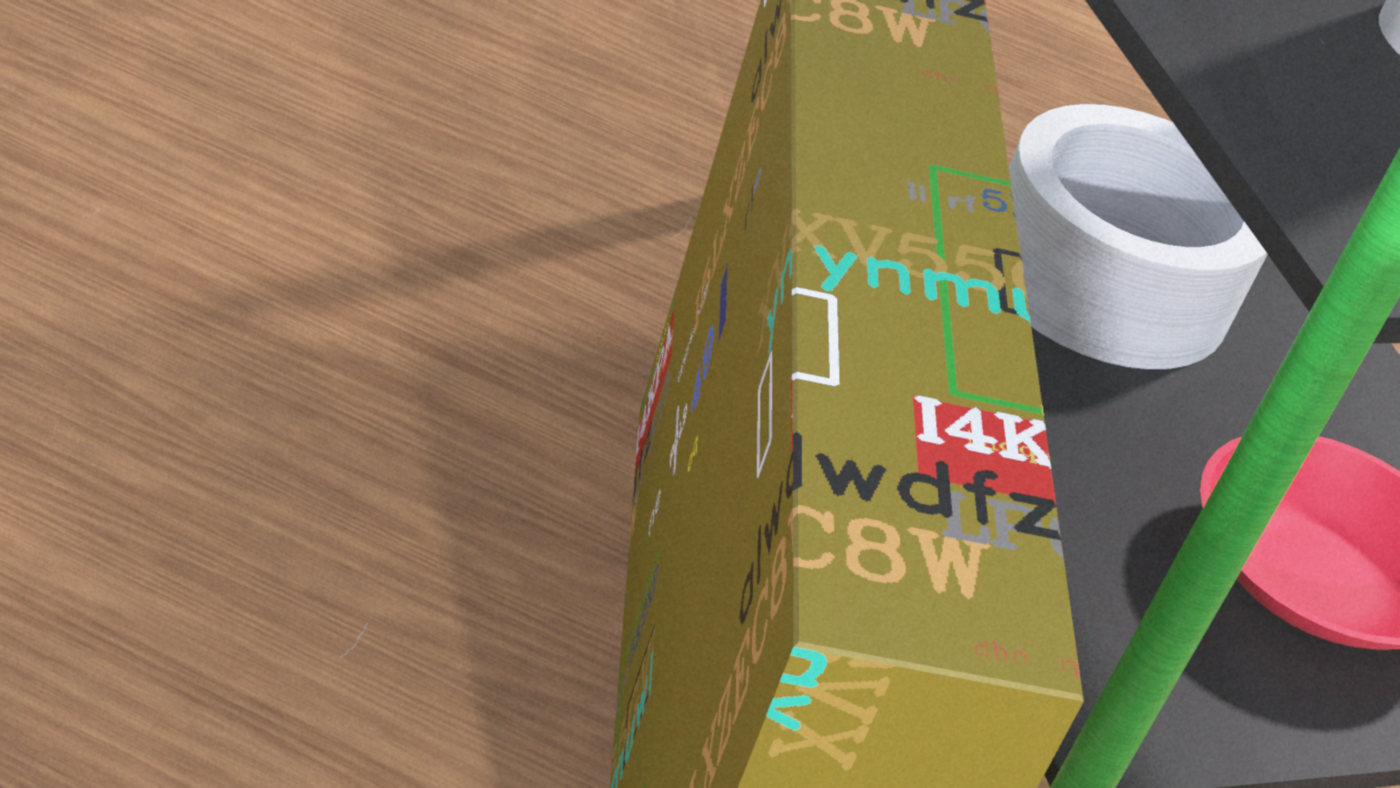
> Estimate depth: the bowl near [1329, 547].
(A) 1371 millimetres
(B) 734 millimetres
B
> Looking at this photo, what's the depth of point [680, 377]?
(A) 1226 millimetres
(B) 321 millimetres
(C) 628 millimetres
C
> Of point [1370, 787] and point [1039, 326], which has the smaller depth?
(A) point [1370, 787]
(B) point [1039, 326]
A
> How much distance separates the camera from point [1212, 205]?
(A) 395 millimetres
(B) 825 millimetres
B
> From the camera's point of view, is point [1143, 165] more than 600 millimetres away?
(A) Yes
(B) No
A
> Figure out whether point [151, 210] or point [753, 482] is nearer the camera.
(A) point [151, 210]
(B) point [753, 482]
B
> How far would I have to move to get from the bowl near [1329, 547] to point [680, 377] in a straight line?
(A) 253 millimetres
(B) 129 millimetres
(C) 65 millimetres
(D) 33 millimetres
A
